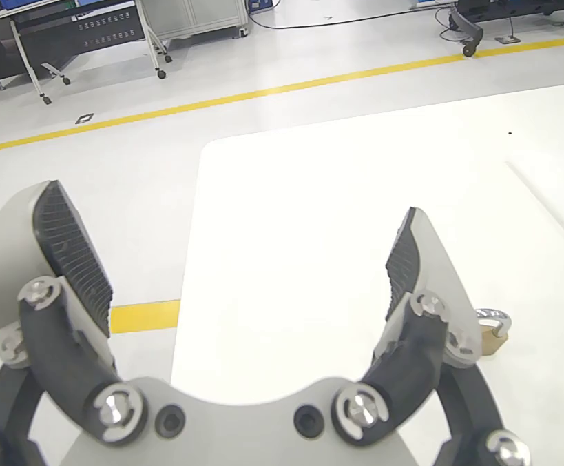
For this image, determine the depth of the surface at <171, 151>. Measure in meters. About 1.849 m.
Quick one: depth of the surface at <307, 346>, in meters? About 0.296 m.
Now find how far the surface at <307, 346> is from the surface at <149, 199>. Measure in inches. About 59.2 in.
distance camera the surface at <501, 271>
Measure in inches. About 12.5 in.
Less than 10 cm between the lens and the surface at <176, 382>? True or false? False.
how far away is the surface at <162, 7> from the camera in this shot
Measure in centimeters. About 271.1 cm.
